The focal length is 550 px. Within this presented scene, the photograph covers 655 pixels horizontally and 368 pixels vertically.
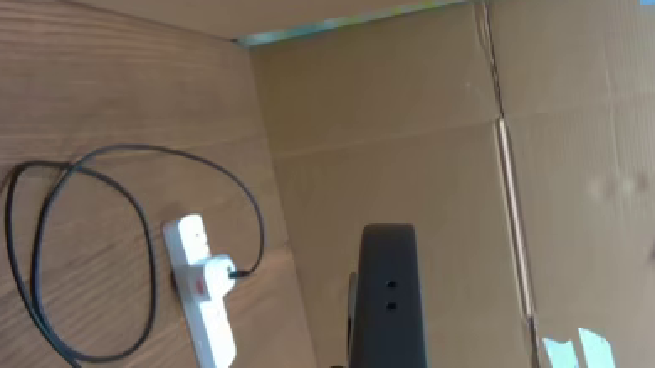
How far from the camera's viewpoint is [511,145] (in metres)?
0.955

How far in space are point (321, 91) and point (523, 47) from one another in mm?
372

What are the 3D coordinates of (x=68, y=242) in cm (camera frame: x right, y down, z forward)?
(-24.5, 5.7, 55.1)

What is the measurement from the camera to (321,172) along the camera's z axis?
1059 millimetres

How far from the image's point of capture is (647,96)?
0.895 m

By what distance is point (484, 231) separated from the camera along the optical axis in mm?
988

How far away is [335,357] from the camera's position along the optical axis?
1120 mm

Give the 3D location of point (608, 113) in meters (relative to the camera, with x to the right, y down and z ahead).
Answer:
(0.495, -0.125, 0.912)

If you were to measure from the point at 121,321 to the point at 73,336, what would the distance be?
0.070 meters

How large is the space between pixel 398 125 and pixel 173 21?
42.0cm

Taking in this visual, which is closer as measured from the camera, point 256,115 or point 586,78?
point 586,78

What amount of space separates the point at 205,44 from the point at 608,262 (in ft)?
2.604

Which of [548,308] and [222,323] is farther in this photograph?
[548,308]

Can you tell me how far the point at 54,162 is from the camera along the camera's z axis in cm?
55.4

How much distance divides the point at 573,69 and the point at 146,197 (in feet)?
2.359

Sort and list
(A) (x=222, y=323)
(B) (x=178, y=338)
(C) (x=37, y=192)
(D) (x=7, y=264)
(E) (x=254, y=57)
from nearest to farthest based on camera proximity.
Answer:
(D) (x=7, y=264) < (C) (x=37, y=192) < (B) (x=178, y=338) < (A) (x=222, y=323) < (E) (x=254, y=57)

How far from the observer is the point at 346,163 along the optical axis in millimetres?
1042

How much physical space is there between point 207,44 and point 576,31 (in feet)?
2.039

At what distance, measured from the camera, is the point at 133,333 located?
24.17 inches

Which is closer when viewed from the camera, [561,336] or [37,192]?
[37,192]

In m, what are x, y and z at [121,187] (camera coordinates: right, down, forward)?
(-0.227, 0.005, 0.641)

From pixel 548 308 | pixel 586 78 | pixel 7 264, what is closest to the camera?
pixel 7 264

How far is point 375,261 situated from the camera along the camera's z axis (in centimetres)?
10.5
